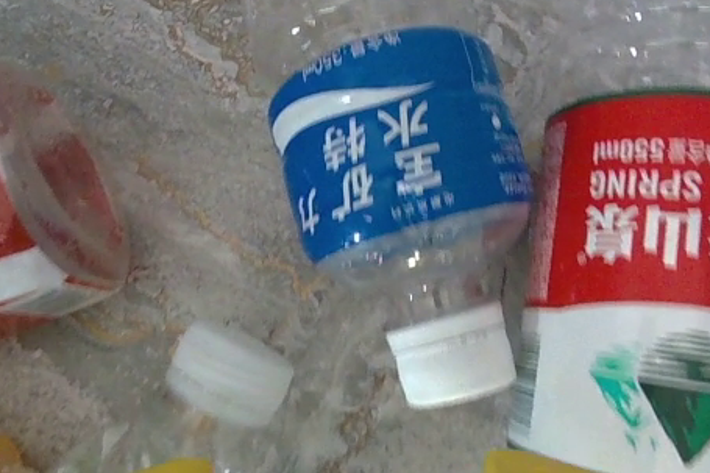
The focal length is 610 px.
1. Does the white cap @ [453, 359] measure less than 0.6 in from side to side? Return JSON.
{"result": false}
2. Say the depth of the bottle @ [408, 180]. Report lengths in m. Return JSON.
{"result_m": 0.137}
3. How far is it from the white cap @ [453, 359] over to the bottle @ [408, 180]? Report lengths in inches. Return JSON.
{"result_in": 1.8}
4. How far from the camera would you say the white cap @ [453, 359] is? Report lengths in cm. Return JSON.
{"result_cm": 14.9}
